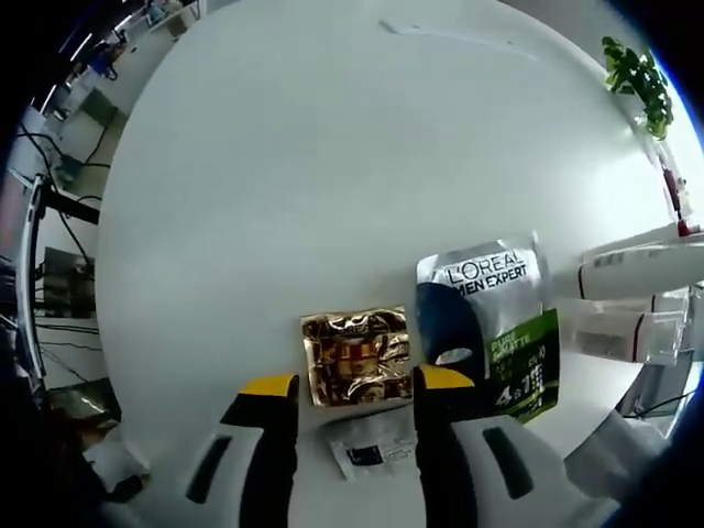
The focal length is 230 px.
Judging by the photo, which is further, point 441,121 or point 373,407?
point 441,121

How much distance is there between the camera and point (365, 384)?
0.133m

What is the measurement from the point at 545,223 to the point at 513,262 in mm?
56

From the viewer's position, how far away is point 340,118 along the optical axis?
0.527 feet

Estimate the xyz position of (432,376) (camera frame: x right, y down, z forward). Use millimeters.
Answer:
(32, 48, 86)

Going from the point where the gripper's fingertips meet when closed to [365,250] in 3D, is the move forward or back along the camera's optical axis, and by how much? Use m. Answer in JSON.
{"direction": "forward", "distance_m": 0.021}

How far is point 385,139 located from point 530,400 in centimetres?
24.0

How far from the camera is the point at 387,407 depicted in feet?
0.430

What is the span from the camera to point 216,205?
0.153 meters

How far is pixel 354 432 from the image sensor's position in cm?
12.9

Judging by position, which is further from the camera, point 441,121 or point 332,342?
point 441,121

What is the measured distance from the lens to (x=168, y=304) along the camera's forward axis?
0.471 feet

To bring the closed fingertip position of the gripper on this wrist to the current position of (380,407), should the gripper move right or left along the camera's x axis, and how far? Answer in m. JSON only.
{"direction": "right", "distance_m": 0.018}

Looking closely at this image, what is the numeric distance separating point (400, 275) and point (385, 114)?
0.425 ft

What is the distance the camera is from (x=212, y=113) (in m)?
0.169

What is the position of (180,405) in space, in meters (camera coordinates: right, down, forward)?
(-0.155, 0.125, 0.131)

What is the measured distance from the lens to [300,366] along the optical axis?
0.136m

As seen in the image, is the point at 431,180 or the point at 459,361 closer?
the point at 459,361

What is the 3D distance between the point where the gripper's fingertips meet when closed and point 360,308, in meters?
0.029

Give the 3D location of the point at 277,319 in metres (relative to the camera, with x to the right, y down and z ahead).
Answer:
(-0.050, 0.036, 0.141)

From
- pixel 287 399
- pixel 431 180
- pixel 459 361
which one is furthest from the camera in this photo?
pixel 431 180

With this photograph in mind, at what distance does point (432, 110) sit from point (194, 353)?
279 mm

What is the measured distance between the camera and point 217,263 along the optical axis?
147mm

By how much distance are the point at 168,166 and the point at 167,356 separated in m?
0.182

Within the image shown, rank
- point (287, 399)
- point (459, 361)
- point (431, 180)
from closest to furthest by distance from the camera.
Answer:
1. point (287, 399)
2. point (459, 361)
3. point (431, 180)

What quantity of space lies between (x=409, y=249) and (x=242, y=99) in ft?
0.712

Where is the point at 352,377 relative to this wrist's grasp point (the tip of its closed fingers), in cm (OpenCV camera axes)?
(0.0, 2.1, 0.9)
